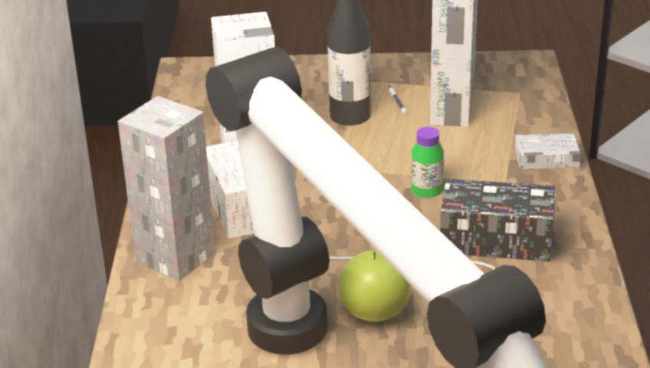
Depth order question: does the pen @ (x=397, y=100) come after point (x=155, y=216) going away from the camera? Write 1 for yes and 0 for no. 1
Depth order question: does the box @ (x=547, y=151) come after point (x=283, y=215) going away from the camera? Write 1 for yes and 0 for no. 1
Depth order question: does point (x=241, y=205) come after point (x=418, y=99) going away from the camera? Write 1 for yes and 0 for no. 0
